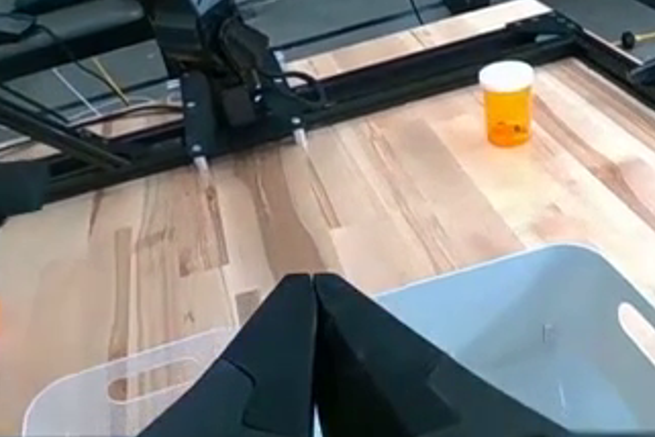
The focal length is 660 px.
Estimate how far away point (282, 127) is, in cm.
70.2
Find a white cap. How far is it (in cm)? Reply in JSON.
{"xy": [509, 74], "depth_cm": 58.7}
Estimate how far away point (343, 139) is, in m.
0.680
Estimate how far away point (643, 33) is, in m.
2.525
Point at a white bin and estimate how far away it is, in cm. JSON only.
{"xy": [517, 315], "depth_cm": 39.6}
